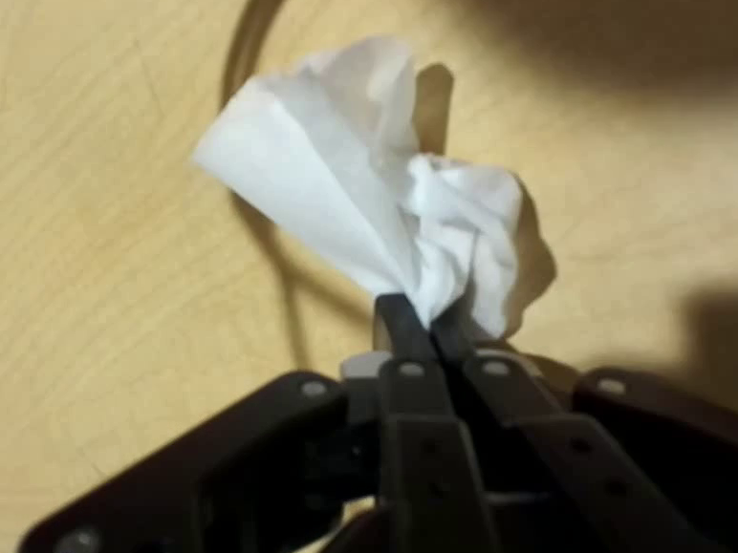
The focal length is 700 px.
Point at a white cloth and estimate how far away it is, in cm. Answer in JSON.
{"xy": [406, 213], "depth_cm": 15.5}
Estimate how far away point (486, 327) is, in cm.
15.7
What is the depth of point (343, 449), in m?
0.122
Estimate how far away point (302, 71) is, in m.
0.159
